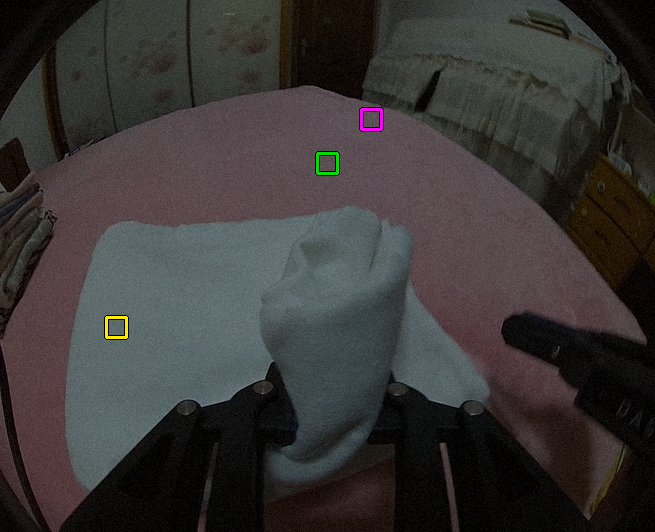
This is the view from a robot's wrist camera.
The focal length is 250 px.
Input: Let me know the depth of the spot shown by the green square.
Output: The z-distance from the camera to the spot shown by the green square is 376 mm.
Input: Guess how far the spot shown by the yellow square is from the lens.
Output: The image puts the spot shown by the yellow square at a depth of 128 mm.
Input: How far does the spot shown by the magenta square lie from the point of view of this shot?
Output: In camera coordinates, the spot shown by the magenta square has a depth of 568 mm.
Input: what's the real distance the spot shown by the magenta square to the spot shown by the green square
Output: Going straight from the spot shown by the magenta square to the spot shown by the green square covers 328 mm.
